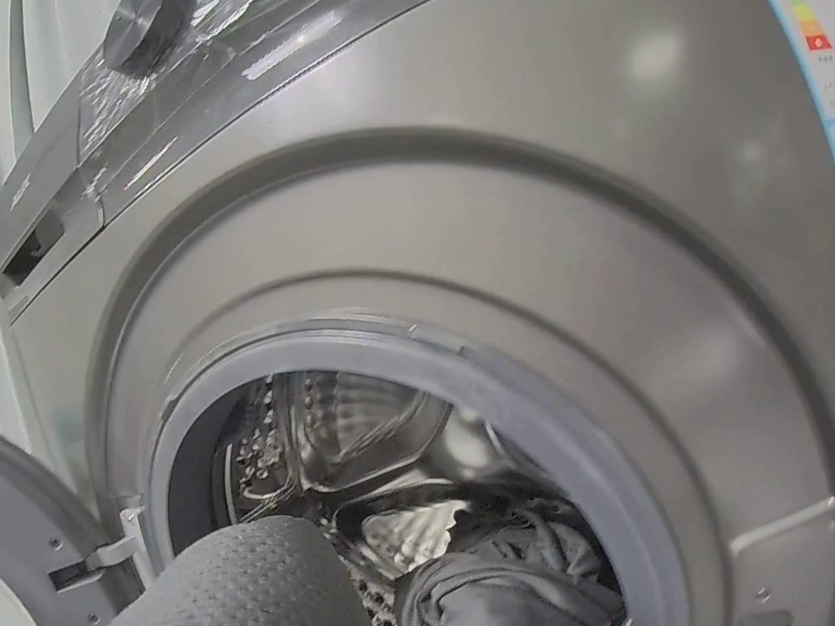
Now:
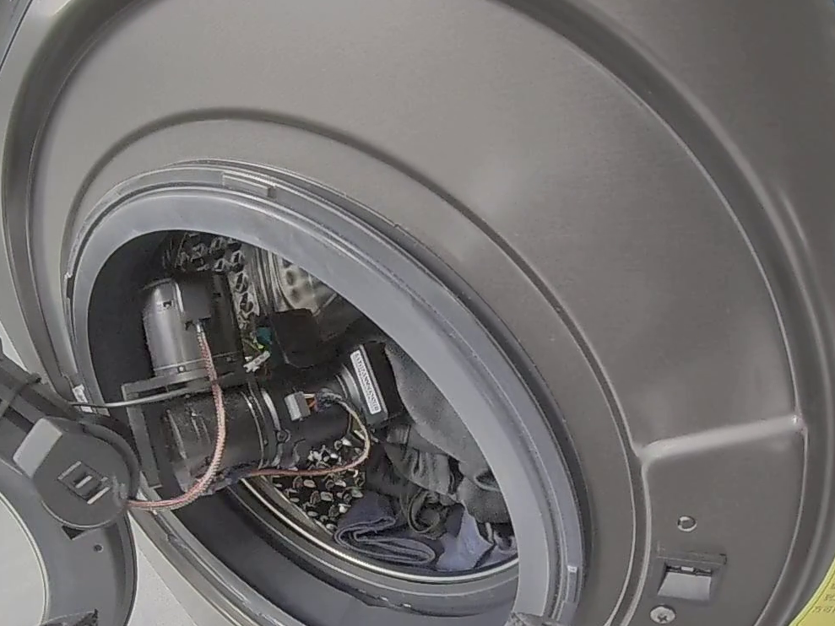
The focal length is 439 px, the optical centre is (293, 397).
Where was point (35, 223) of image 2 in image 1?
[128, 342]
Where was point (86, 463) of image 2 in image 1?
moved
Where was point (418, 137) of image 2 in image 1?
[586, 321]
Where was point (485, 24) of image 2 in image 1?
[648, 250]
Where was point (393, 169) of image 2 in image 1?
[562, 342]
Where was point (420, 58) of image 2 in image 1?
[597, 266]
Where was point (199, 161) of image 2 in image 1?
[375, 315]
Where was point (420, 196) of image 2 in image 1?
[581, 364]
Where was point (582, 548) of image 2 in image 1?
out of view
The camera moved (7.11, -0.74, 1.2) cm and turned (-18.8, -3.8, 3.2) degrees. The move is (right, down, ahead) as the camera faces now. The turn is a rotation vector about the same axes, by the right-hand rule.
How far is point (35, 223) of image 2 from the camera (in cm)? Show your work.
In image 1: (128, 342)
Lens distortion: too large to triangulate
Depth ≈ 23.7 cm
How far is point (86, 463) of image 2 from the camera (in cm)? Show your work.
In image 1: it moved, so can't triangulate
Depth ≈ 21.7 cm
